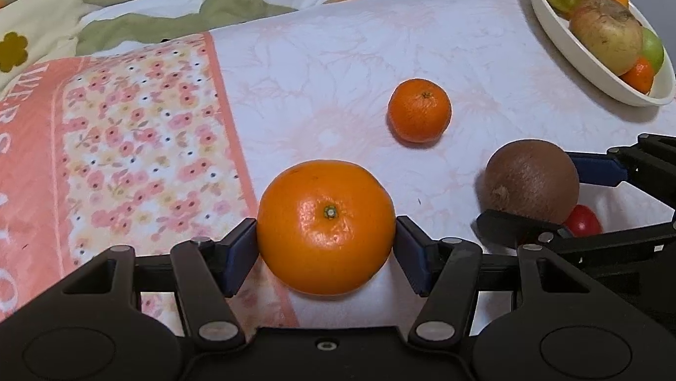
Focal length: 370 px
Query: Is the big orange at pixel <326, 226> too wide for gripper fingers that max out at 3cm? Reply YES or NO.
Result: YES
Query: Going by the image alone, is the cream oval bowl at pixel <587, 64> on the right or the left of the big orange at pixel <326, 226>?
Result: Right
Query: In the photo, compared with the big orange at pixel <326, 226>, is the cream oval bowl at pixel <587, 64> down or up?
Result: Up
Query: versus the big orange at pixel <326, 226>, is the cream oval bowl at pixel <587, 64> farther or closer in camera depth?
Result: Farther
